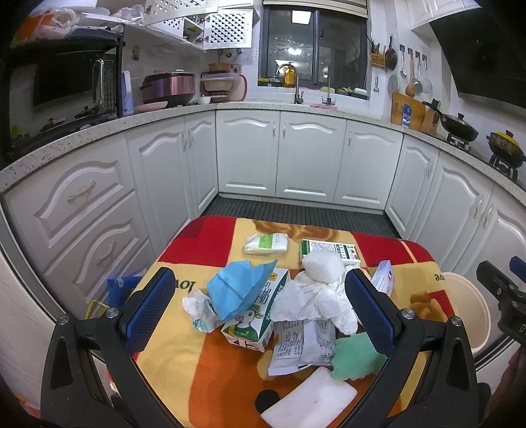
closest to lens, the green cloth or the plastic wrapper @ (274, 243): The green cloth.
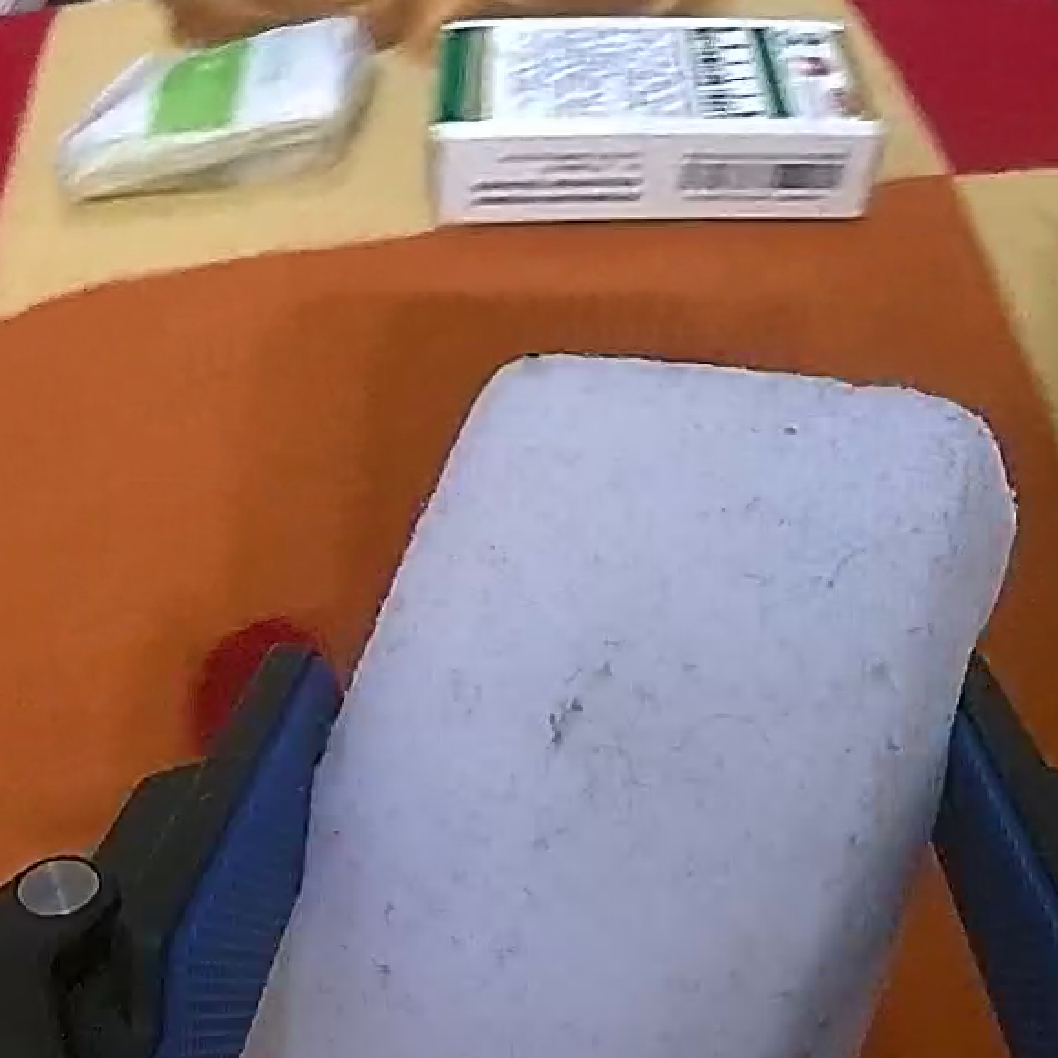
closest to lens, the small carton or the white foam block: The white foam block.
